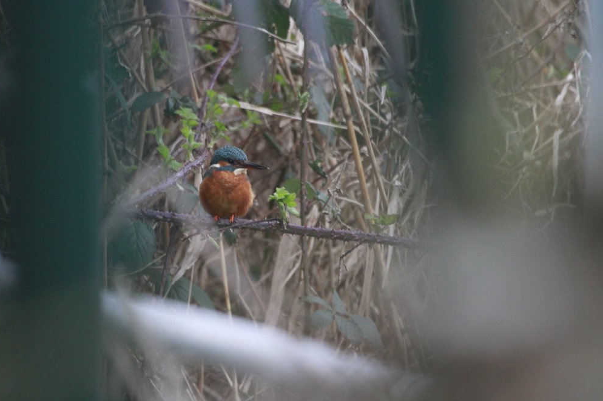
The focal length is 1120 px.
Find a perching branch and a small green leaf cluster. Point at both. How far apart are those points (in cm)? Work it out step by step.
Perching branch: pixel (272, 226), depth ~ 129.0 cm
Small green leaf cluster: pixel (344, 321), depth ~ 141.8 cm
Gap in the image plane ~ 15.8 cm
Depth gap = 141.8 - 129.0 = 12.8 cm
Total distance = sqrt(gap in the image plane**2 + depth gap**2) = sqrt(15.8**2 + 12.8**2) = 20.3 cm
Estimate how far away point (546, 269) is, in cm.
59.1
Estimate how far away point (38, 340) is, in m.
0.632
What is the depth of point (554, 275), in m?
0.591
